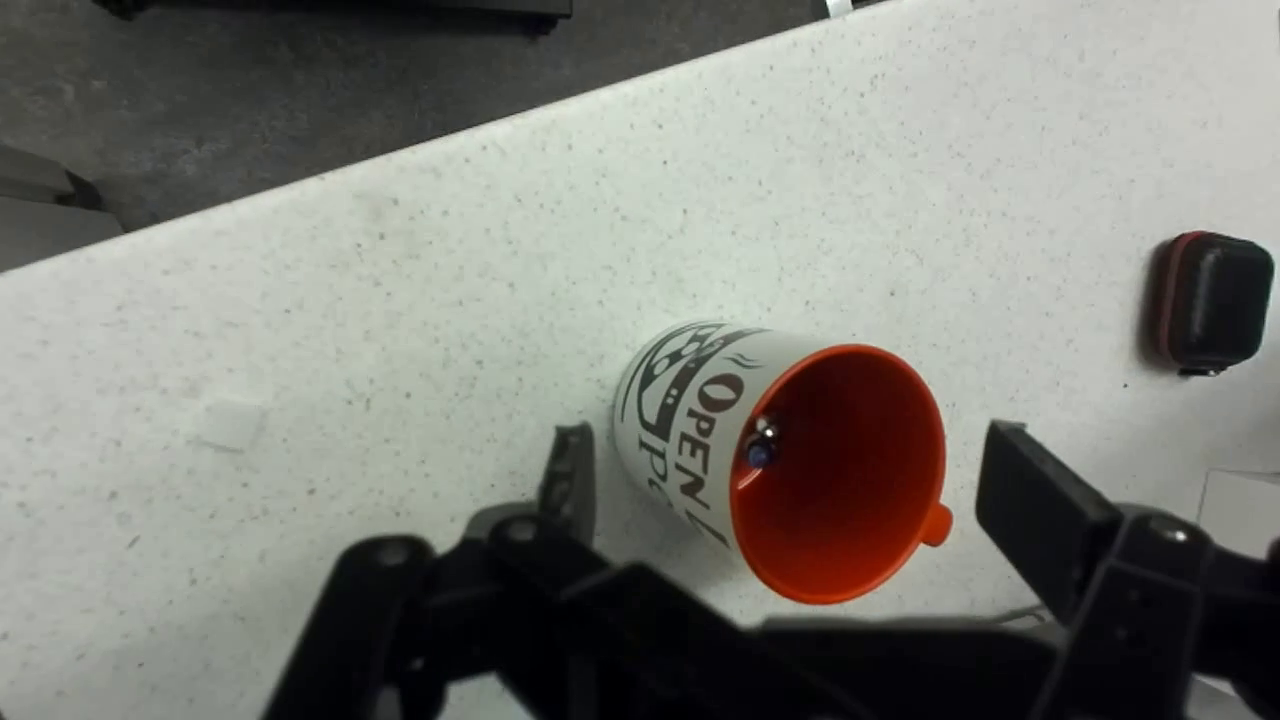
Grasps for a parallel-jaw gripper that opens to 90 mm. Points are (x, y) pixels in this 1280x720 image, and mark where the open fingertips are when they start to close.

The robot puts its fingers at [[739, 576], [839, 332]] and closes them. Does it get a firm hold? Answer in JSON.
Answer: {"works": true}

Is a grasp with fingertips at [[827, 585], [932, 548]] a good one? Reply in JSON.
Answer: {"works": false, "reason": "finger_hits_object"}

